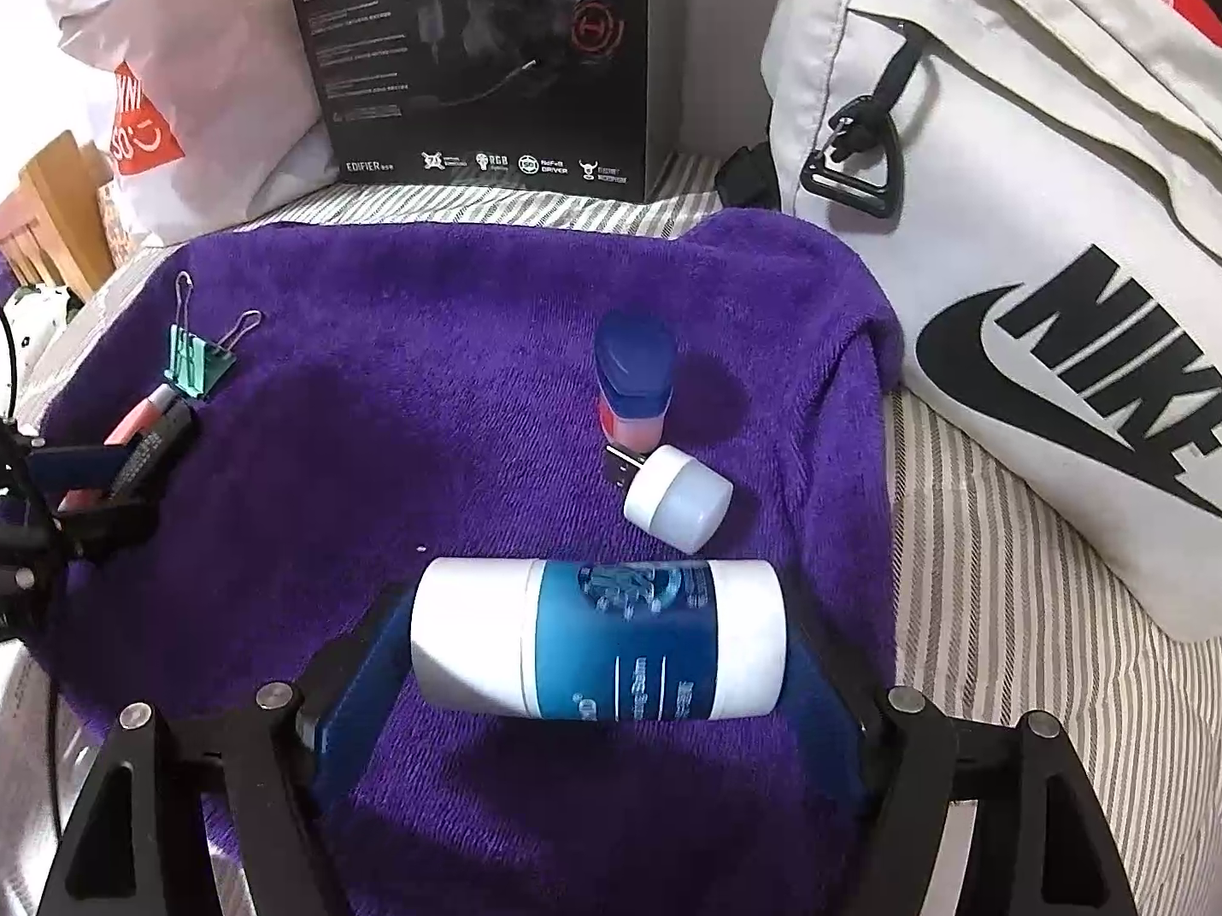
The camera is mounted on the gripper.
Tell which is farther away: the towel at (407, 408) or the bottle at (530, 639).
the towel
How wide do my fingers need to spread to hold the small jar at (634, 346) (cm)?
2.0 centimeters
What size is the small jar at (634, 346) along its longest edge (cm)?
3.9 centimeters
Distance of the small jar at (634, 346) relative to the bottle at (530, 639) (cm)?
8.3 centimeters
